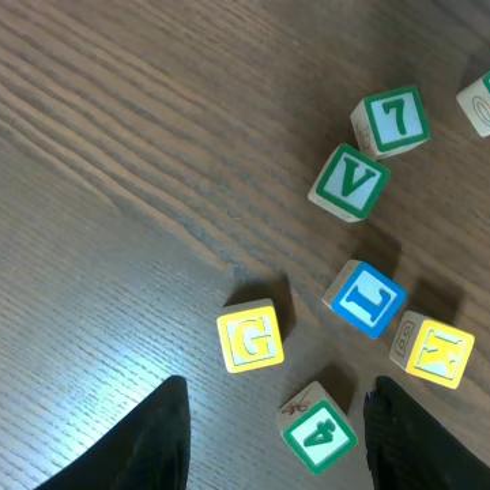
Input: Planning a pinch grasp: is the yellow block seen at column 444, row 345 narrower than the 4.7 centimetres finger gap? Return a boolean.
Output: True
